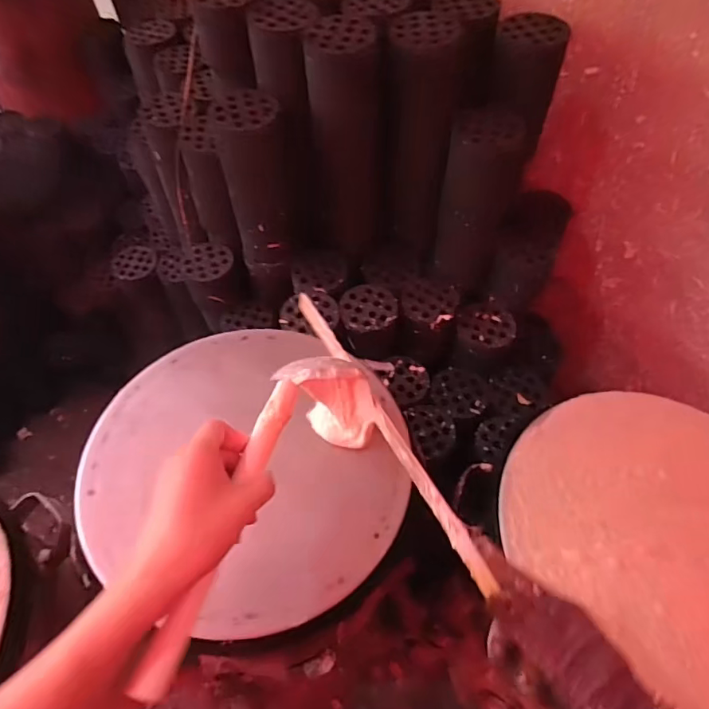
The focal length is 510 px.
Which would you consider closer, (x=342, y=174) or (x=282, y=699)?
(x=342, y=174)

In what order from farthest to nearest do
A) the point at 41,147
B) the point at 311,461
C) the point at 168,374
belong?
the point at 41,147
the point at 168,374
the point at 311,461

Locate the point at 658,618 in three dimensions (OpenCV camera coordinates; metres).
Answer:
(0.307, 0.267, 0.513)

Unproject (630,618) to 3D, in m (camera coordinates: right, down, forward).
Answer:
(0.279, 0.267, 0.513)

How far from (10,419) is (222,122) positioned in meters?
1.11

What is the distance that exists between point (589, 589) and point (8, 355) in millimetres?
1429

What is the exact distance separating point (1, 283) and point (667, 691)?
150.9cm

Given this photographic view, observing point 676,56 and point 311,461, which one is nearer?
point 311,461

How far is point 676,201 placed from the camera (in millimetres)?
883

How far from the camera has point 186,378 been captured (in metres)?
0.65

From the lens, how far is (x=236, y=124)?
72.6 cm

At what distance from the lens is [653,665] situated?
489mm

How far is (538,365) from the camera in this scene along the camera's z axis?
0.90m

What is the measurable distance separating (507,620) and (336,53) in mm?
672

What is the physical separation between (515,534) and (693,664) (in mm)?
193

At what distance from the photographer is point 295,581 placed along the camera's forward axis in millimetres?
519

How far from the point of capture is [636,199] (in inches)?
36.52

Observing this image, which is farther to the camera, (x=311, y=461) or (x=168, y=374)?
(x=168, y=374)

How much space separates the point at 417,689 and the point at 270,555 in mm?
861

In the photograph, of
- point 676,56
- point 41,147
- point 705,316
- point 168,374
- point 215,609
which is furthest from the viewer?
point 41,147

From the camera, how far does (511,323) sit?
0.89 metres

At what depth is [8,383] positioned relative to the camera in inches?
53.30

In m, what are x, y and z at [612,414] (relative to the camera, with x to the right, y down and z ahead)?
(0.328, 0.077, 0.647)
